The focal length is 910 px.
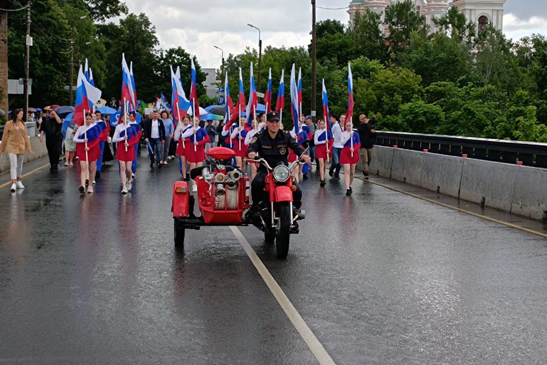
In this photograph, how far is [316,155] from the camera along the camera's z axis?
2405cm

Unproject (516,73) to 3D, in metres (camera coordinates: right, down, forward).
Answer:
(20.84, -9.39, 78.12)

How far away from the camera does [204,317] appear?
7.29 m

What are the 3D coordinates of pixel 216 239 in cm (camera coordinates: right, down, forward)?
(-74, 75, 1191)

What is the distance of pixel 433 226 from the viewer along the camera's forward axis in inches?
537

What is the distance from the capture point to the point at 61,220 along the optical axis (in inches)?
545

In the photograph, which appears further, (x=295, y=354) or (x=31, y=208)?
(x=31, y=208)

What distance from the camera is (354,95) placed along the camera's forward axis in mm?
46906

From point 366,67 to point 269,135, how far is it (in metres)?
48.9

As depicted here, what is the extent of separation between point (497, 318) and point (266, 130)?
4.89 meters

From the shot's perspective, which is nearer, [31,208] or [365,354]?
[365,354]

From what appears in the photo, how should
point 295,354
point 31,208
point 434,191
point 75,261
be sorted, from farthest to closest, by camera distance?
point 434,191, point 31,208, point 75,261, point 295,354

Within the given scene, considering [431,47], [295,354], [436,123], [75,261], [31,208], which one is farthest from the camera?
[431,47]

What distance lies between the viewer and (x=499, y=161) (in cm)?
1720

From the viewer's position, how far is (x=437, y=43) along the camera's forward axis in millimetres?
71562

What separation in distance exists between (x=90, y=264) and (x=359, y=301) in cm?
331

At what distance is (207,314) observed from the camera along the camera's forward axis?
292 inches

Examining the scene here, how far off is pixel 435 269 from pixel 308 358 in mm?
3929

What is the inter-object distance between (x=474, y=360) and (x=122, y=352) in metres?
2.39

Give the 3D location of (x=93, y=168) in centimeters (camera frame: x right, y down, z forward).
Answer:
(-377, -29, 1900)

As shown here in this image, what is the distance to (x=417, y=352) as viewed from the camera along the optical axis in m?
6.32

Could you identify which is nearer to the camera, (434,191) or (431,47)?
(434,191)

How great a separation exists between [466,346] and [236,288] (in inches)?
106
